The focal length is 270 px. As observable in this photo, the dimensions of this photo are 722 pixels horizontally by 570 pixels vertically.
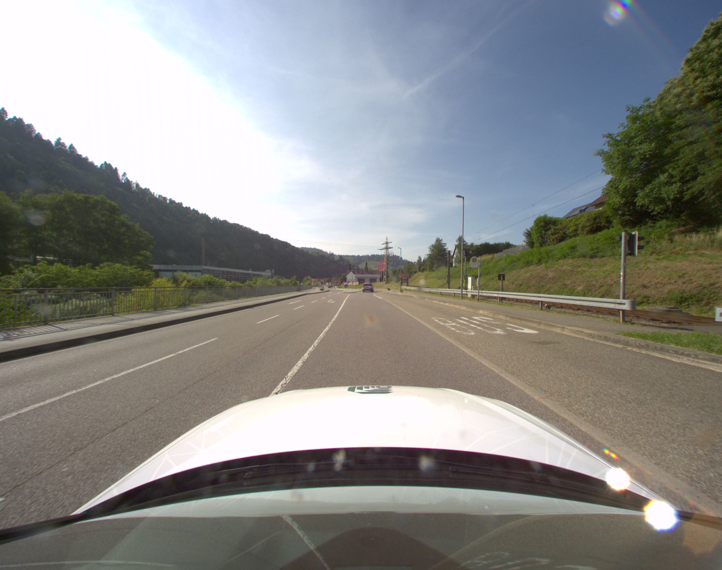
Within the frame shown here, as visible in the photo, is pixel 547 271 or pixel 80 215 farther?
pixel 80 215

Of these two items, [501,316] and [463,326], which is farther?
[501,316]

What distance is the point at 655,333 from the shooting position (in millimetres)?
6269

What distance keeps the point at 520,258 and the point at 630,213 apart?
1451 cm

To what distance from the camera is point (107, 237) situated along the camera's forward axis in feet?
248

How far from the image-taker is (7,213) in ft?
178

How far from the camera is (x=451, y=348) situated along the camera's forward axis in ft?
20.4

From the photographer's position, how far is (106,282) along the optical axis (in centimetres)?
4755

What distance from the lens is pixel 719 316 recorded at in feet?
20.1

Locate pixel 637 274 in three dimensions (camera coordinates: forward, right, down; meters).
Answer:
(17.60, 17.69, -0.55)

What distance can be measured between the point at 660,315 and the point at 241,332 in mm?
16357

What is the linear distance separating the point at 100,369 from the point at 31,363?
191 cm

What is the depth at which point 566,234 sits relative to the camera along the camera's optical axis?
34924 mm

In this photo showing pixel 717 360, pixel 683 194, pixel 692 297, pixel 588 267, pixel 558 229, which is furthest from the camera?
pixel 558 229

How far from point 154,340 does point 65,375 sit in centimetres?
304

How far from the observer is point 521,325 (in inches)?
359

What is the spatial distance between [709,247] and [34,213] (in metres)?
112

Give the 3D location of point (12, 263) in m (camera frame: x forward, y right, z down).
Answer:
(61.32, -80.14, -4.36)

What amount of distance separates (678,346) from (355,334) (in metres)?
7.07

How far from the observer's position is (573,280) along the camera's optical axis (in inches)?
915

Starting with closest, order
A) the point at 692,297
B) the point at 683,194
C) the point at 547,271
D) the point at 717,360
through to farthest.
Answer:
the point at 717,360, the point at 692,297, the point at 683,194, the point at 547,271

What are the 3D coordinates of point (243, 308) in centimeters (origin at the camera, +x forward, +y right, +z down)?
(1766, -804, 160)
